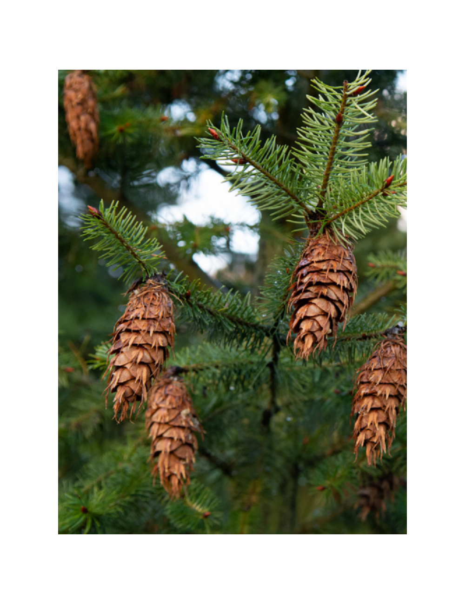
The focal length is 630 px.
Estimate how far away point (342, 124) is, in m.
0.30
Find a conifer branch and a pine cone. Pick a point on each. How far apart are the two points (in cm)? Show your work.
Conifer branch: pixel (334, 144), depth: about 30.9 cm
Pine cone: pixel (140, 344), depth: about 31.8 cm
Difference in the image plane: about 13.7 cm
Depth difference = 31.8 - 30.9 = 0.9 cm
Total distance = sqrt(difference in the image plane^2 + depth difference^2) = sqrt(13.7^2 + 0.9^2) = 13.7 cm
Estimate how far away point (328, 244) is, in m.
0.32
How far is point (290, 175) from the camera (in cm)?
32.2
